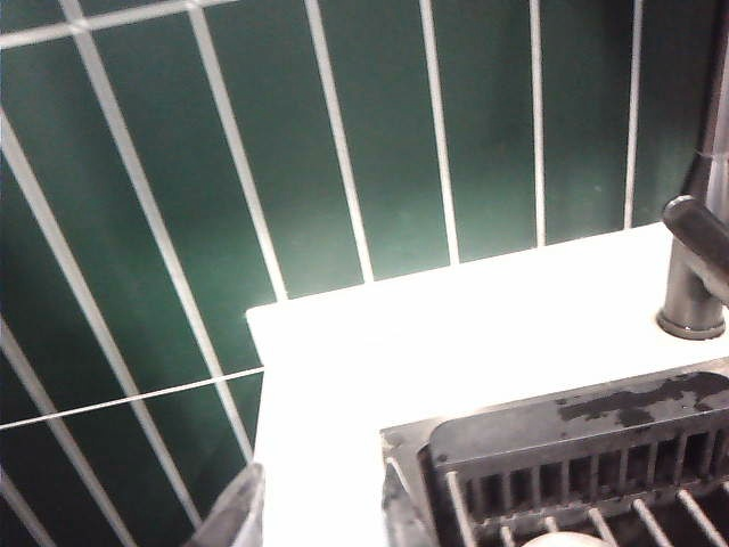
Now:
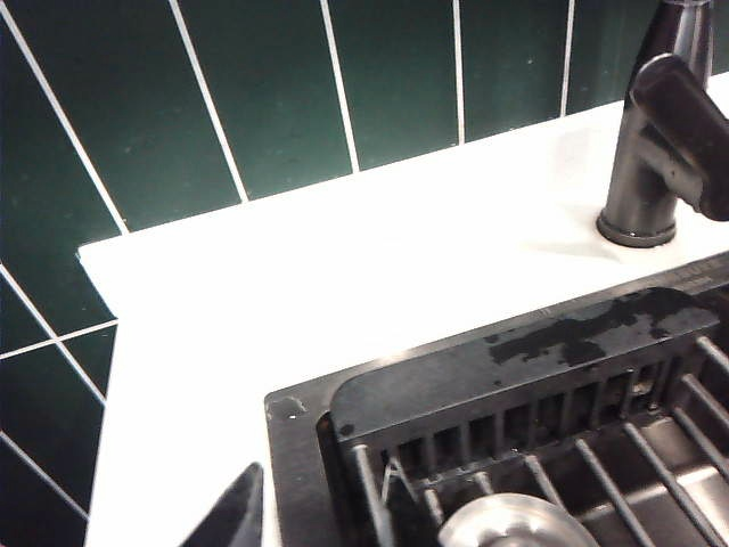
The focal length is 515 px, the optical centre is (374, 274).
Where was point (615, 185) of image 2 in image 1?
[670, 287]
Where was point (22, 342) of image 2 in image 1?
[194, 378]
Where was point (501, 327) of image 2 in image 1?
[569, 394]
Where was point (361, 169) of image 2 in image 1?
[460, 262]
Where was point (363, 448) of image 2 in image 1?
[454, 474]
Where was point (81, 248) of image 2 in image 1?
[249, 310]
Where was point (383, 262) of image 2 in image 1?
[472, 338]
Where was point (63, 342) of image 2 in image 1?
[221, 382]
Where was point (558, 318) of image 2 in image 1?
[618, 390]
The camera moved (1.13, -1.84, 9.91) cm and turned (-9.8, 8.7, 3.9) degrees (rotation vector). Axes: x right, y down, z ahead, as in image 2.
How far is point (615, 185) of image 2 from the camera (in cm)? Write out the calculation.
Match in image 1: (670, 287)
Lens distortion: small
Corrected for the turn = (670, 287) rotated by (9.8, -8.7, -3.9) degrees = (574, 184)
Disparity in x = 574 - 615 = -41 px
Pixels from centre = 574 - 374 = 200 px
Depth = (focal length * move right - pixels from centre * move ahead) / disparity = (515 * 1.13 - 200 * 9.91) / (-41) = (581.95 - 1982) / (-41) = -1400.05 / (-41) = 34.1 cm
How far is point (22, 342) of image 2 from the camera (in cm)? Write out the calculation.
Match in image 1: (194, 378)
Lens distortion: small
Corrected for the turn = (194, 378) rotated by (9.8, -8.7, -3.9) degrees = (111, 307)
Disparity in x = 111 - 22 = 89 px
Pixels from centre = 111 - 374 = -263 px
Depth = (focal length * move right - pixels from centre * move ahead) / disparity = (515 * 1.13 - (-263) * 9.91) / 89 = (581.95 - (-2606.33)) / 89 = 3188.28 / 89 = 35.8 cm
